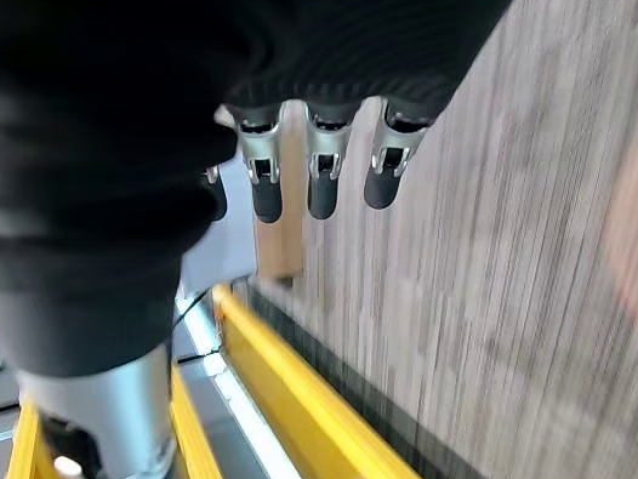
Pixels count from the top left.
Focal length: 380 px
What depth would a depth sensor at the camera report for the point at (573, 255)?
approx. 55.6 cm

Say the depth of the point at (571, 426).
approx. 57.4 cm

what depth is the point at (364, 364) at
approx. 95.8 cm

The point at (377, 306): how much farther than the point at (503, 428)?
approx. 23.0 cm

How far is the point at (571, 426) located from the point at (466, 114)?
approx. 50.0 cm

